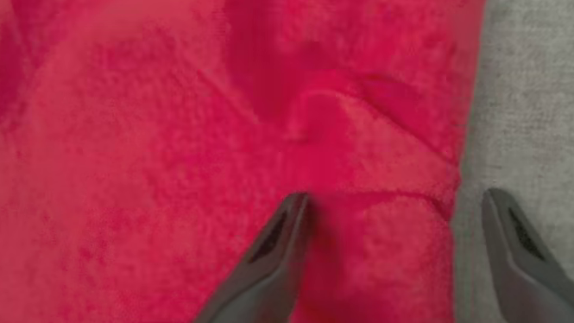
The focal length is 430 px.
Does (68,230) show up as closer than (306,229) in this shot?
No

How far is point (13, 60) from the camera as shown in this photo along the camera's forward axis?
15.0 centimetres

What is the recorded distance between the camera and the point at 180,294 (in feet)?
0.389

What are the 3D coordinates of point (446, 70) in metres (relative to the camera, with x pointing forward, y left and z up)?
(0.090, -0.035, 0.020)

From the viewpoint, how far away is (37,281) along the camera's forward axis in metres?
0.138

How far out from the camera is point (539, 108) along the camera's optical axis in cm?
8.7

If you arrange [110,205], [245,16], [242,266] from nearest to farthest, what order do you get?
[242,266] → [245,16] → [110,205]

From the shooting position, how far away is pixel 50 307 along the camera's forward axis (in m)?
0.135

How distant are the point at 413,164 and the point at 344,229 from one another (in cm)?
2.1

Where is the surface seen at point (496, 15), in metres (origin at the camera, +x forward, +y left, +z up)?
(0.097, -0.051, 0.036)

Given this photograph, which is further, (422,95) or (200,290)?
(200,290)

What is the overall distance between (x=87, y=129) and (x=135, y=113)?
0.053ft

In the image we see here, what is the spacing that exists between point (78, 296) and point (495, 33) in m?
0.131

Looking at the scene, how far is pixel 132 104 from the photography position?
0.129 meters

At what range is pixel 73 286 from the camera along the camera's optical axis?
0.133m

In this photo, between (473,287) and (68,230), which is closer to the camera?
(473,287)

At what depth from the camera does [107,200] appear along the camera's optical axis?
131 mm

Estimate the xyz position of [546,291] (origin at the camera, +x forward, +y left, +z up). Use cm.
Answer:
(6.6, -4.5, -2.3)

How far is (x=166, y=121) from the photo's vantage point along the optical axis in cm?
12.5

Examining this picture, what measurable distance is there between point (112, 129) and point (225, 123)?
1.37 inches

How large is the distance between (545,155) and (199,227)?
3.44 inches

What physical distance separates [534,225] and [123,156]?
10.9 centimetres

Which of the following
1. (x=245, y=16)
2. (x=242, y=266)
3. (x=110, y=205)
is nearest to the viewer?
(x=242, y=266)
